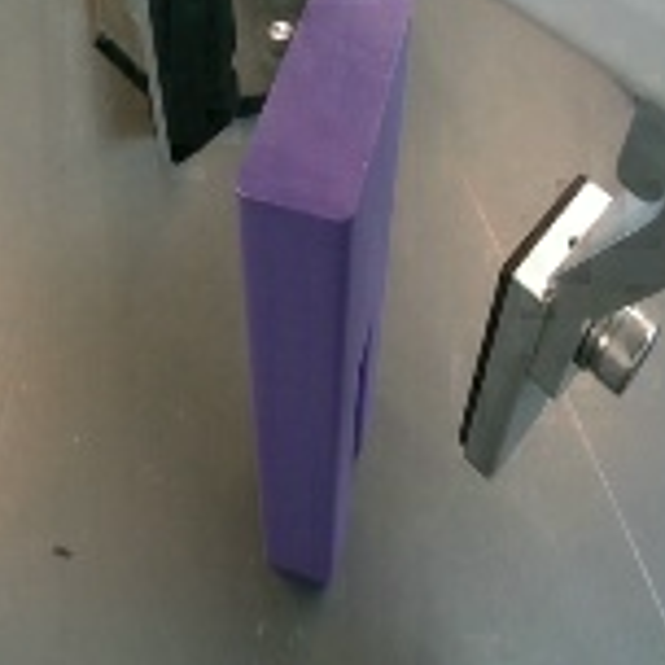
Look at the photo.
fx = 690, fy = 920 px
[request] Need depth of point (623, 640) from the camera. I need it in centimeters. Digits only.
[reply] 18.0
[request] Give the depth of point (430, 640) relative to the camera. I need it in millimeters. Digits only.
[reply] 178
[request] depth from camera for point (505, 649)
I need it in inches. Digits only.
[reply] 7.0
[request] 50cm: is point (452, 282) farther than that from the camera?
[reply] No.
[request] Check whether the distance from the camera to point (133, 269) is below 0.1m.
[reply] No.
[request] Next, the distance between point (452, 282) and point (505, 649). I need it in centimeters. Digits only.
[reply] 9.9
